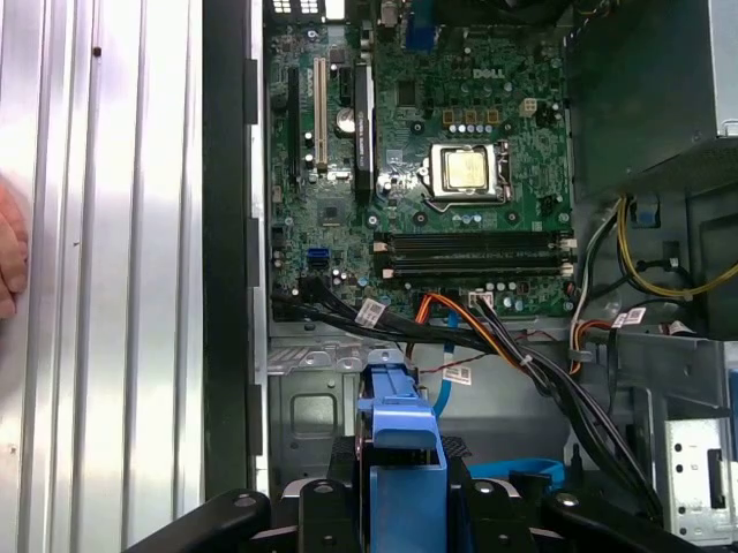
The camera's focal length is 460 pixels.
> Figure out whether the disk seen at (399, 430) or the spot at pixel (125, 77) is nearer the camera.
disk seen at (399, 430)
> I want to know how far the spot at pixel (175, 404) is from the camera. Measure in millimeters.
375
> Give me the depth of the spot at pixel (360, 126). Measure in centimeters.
30.6
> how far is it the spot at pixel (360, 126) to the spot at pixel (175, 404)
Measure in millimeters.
266
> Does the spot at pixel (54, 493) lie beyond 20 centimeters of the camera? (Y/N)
Y
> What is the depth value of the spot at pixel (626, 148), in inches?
12.5
